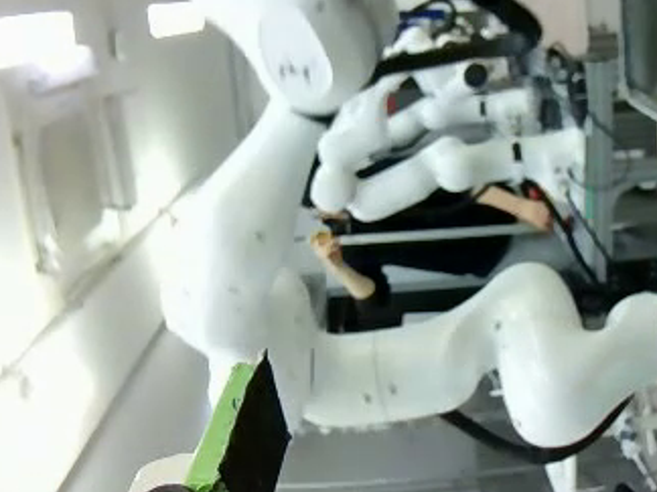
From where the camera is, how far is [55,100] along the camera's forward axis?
3013 mm

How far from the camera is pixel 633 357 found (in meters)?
0.775

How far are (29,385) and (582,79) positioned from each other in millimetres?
2187

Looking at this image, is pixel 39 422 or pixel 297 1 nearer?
pixel 297 1

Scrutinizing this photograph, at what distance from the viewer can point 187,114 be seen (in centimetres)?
480.1

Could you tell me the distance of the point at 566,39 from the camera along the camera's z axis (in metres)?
1.868

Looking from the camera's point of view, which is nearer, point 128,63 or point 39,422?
point 39,422

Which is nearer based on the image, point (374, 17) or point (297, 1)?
point (297, 1)

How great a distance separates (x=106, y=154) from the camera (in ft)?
11.547

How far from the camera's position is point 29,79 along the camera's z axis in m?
2.801

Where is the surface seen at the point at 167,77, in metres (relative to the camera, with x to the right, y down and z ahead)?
(-1.024, -1.025, 4.479)

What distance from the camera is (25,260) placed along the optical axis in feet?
8.869

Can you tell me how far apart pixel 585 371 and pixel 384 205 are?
4.144ft

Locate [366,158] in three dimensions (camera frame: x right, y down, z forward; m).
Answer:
(0.102, -0.241, 2.046)

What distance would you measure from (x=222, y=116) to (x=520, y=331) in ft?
16.467

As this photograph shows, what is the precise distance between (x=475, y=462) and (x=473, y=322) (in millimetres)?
3687

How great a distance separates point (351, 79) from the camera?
552 mm

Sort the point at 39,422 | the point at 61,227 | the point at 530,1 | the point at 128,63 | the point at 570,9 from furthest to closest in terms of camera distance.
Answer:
1. the point at 128,63
2. the point at 61,227
3. the point at 39,422
4. the point at 530,1
5. the point at 570,9

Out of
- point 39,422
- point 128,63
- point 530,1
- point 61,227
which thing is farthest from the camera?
point 128,63

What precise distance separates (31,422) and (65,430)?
0.867 ft

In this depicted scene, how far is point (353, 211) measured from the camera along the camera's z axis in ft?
6.621

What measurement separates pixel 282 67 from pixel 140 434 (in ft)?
10.989

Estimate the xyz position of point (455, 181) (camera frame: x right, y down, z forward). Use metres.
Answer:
(0.329, -0.168, 1.910)
